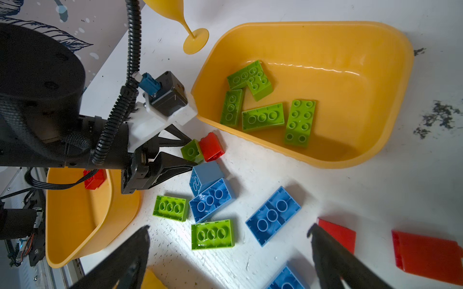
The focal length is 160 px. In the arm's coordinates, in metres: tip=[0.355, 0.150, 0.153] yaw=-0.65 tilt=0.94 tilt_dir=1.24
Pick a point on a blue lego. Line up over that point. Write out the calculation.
Blue lego: pixel (280, 207)
Spot straight below the gripper: (268, 225)
Offset right in the image: about 0.016 m
Offset up in the image: about 0.020 m
Image right, in the arm's axes = (cos(yaw), sin(yaw)) = (cos(-0.65), sin(-0.65)) = (0.796, -0.605)
Image up, in the arm's axes = (-sin(yaw), cos(yaw)) = (0.605, 0.796)
Move = offset right * image right + offset up * image up = 0.016 * (0.796, -0.605) + 0.020 * (0.605, 0.796) = (0.025, 0.006) m
Target = tip + move = (0.355, 0.150) + (0.025, 0.006) = (0.380, 0.156) m
Distance to move = sqrt(0.025^2 + 0.006^2) = 0.026 m
Lined up to begin with (within 0.02 m)? 0.026 >= 0.02, so no
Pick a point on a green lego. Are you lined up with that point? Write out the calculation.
Green lego: pixel (213, 234)
Spot straight below the gripper: (268, 225)
Offset right in the image: about -0.082 m
Offset up in the image: about -0.011 m
Image right, in the arm's axes = (cos(yaw), sin(yaw)) = (cos(-0.65), sin(-0.65)) = (0.796, -0.605)
Image up, in the arm's axes = (-sin(yaw), cos(yaw)) = (0.605, 0.796)
Move = offset right * image right + offset up * image up = -0.082 * (0.796, -0.605) + (-0.011) * (0.605, 0.796) = (-0.072, 0.041) m
Target = tip + move = (0.355, 0.150) + (-0.072, 0.041) = (0.283, 0.191) m
Distance to move = sqrt((-0.072)^2 + 0.041^2) = 0.083 m
Lined up (within 0.02 m)? 0.083 >= 0.02, so no
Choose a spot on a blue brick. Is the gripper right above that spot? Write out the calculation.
Blue brick: pixel (217, 196)
Spot straight below the gripper: (268, 225)
Offset right in the image: about -0.069 m
Offset up in the image: about 0.036 m
Image right, in the arm's axes = (cos(yaw), sin(yaw)) = (cos(-0.65), sin(-0.65)) = (0.796, -0.605)
Image up, in the arm's axes = (-sin(yaw), cos(yaw)) = (0.605, 0.796)
Move = offset right * image right + offset up * image up = -0.069 * (0.796, -0.605) + 0.036 * (0.605, 0.796) = (-0.033, 0.070) m
Target = tip + move = (0.355, 0.150) + (-0.033, 0.070) = (0.322, 0.220) m
Distance to move = sqrt((-0.033)^2 + 0.070^2) = 0.077 m
Lined up (within 0.02 m)? 0.077 >= 0.02, so no
